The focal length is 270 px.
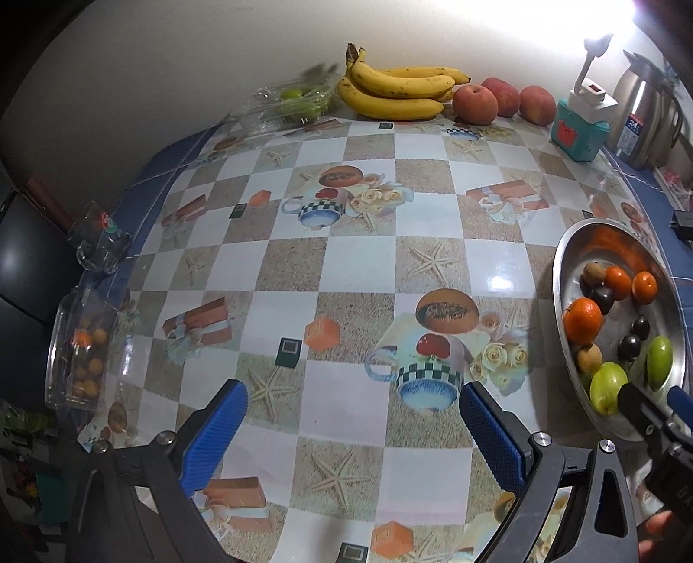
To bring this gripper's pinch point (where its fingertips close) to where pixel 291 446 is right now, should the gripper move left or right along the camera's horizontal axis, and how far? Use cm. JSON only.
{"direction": "left", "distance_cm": 4.6}

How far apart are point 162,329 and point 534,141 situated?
1.910 feet

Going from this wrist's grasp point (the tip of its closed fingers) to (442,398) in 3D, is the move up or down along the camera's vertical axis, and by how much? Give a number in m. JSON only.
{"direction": "down", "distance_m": 0.035}

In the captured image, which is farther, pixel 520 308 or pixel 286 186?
pixel 286 186

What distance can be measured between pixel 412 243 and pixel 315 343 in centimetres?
12.7

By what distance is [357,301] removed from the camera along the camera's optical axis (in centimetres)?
22.7

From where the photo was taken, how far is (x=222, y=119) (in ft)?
1.521

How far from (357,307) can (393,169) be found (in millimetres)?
182

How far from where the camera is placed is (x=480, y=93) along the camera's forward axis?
266 mm

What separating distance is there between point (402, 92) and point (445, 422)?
42.1 centimetres

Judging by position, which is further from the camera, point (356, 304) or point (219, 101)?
point (219, 101)

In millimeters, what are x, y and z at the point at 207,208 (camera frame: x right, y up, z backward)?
(-205, 138, -322)

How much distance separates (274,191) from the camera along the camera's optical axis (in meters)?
0.307

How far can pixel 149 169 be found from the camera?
1.528 ft

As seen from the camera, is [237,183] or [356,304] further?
[237,183]

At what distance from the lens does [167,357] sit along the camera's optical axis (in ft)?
0.774

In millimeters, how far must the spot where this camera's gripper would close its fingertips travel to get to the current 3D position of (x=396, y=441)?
86

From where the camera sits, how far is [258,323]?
0.765ft

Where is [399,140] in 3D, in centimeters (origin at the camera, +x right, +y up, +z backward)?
(6.6, 22.3, -30.7)

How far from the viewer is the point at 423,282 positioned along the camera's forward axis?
0.732ft

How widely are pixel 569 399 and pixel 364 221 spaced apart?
0.847ft

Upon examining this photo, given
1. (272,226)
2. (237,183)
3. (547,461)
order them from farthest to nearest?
(237,183), (272,226), (547,461)

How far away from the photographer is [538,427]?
0.511 ft

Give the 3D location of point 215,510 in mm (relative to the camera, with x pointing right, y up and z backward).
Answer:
(-120, -183, -160)

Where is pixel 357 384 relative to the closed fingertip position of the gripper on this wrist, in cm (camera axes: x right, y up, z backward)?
(0.5, -2.6, -6.6)

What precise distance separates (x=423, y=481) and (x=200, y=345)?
23.5 cm

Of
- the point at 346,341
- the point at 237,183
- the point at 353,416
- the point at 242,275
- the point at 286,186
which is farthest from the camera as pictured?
the point at 237,183
